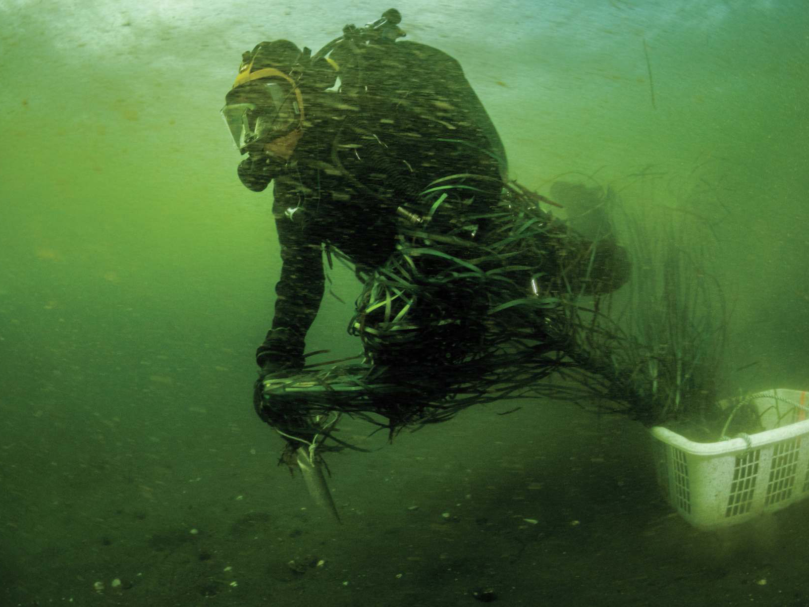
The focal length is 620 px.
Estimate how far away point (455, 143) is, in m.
1.52
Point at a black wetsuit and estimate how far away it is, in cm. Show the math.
Location: (366, 173)
Edges: (257, 360), (451, 58)
Span in pixels = sqrt((451 - 257)**2 + (360 - 58)**2) = 359 px
Real span ~ 88.4 cm
Distance = focal length * real span / span in pixels = 620 * 88.4 / 359 = 152.7 cm
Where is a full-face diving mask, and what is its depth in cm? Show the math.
Location: (262, 108)
Edges: (233, 139), (290, 77)
Span in pixels = sqrt((290 - 233)**2 + (139 - 77)**2) = 84 px
Real span ~ 20.4 cm
Distance = focal length * real span / span in pixels = 620 * 20.4 / 84 = 150.6 cm
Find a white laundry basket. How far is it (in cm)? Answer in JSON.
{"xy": [754, 460], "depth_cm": 148.4}
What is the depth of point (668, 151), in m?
2.17
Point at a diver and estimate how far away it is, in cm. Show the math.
Location: (375, 198)
Edges: (331, 42), (436, 398)
Span in pixels = sqrt((436 - 331)**2 + (398 - 42)**2) = 371 px
Real span ~ 90.7 cm
Distance = focal length * real span / span in pixels = 620 * 90.7 / 371 = 151.6 cm
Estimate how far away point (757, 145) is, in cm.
216.5
